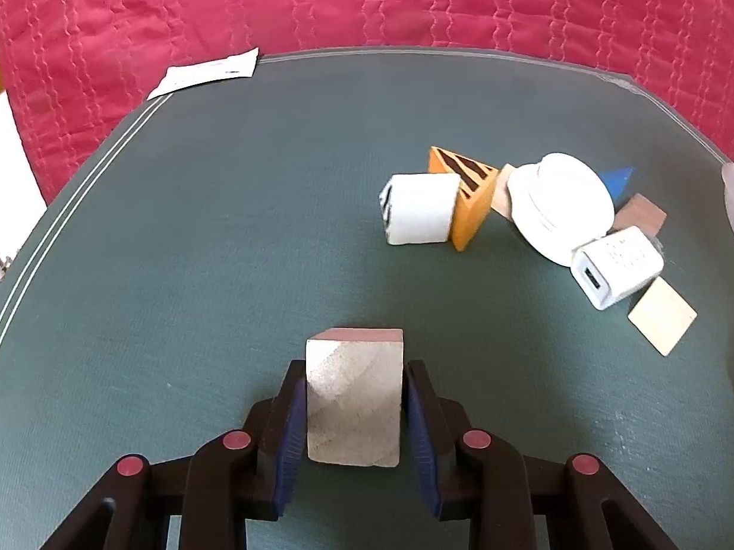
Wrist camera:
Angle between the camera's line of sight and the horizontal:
49°
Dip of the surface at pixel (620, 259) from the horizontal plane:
9°
